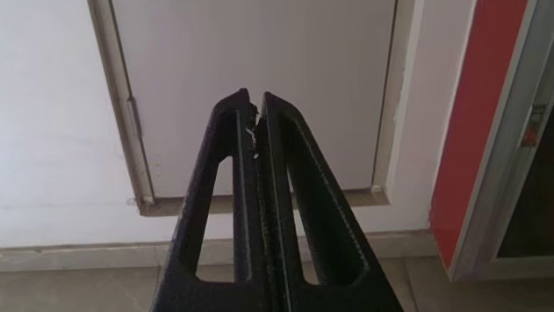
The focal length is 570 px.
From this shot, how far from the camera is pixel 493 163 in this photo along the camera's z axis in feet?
3.17

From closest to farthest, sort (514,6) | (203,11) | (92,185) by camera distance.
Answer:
(514,6), (203,11), (92,185)

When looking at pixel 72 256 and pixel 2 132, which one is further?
pixel 72 256

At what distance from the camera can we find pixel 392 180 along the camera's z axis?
1.23 meters

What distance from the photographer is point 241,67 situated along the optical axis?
1.05m

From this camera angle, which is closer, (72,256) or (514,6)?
(514,6)

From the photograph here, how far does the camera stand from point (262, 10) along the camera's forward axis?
0.98 m

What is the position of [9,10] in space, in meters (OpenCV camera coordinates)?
(-0.450, -0.246, 0.904)

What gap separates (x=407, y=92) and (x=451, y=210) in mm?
245

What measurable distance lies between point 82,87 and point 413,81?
60.5 cm

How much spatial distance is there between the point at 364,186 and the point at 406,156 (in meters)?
0.14

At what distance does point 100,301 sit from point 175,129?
0.46 metres

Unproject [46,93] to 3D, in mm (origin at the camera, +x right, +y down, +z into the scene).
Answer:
(-433, -117, 1022)

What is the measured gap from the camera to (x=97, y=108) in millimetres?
1053

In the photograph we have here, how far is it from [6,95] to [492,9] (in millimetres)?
848

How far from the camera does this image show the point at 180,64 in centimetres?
103.9

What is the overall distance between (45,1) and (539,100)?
0.78m

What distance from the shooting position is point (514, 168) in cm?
97.6

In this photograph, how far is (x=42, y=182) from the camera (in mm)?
1171

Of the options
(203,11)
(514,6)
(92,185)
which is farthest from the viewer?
(92,185)

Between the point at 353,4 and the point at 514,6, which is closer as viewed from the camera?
the point at 514,6

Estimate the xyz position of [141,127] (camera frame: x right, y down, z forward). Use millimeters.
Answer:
(-275, -57, 1131)

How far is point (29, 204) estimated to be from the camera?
1.21 metres
